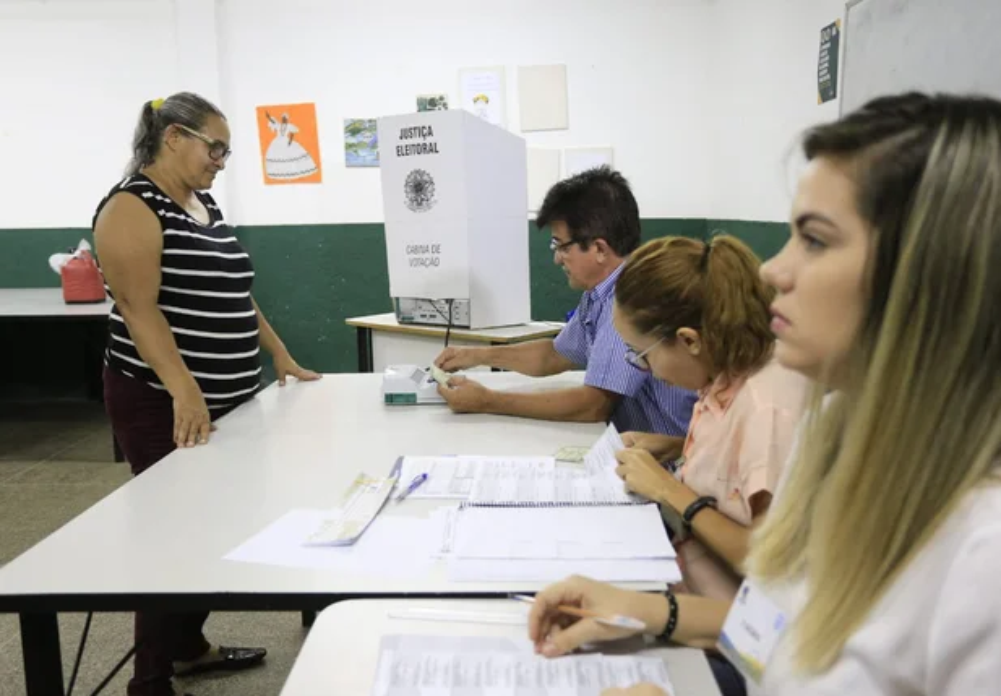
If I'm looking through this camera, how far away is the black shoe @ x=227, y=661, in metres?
2.36 m.

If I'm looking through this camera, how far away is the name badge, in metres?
1.23 m.

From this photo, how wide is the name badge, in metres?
0.07 m.

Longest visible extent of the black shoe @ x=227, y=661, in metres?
0.21 m.

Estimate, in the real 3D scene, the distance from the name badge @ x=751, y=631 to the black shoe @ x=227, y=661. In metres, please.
1.49 m.

